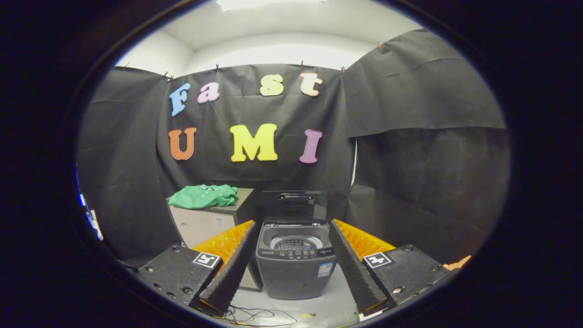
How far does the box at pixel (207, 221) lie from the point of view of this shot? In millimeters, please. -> About 497 millimeters
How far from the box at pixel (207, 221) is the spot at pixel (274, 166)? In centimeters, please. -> About 71.4 centimeters
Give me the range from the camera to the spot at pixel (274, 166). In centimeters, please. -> About 112.4 centimeters
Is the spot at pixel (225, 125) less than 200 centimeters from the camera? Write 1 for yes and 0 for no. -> 1
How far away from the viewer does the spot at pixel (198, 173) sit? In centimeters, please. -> About 104.2 centimeters
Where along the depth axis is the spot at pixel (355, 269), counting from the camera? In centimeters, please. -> About 6.5 centimeters
